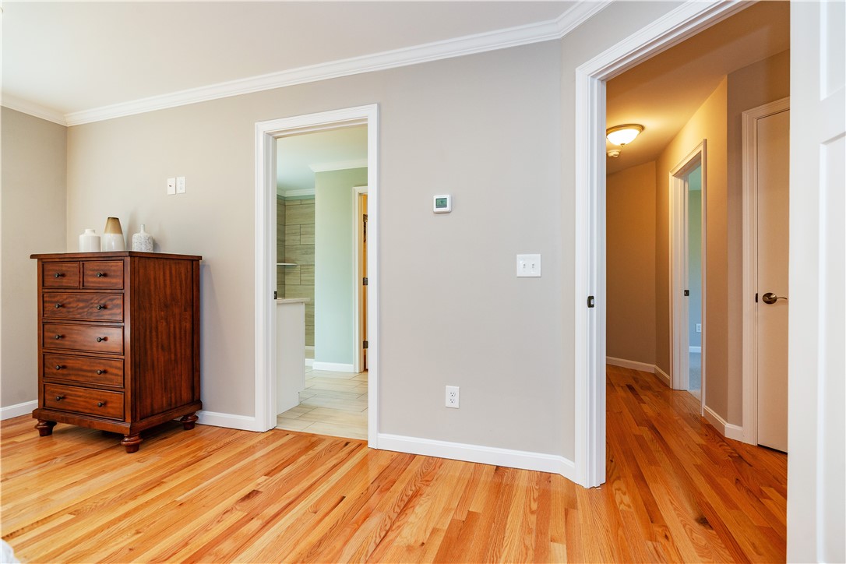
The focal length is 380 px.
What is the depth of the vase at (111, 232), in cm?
261.1
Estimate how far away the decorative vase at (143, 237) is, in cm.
261.2
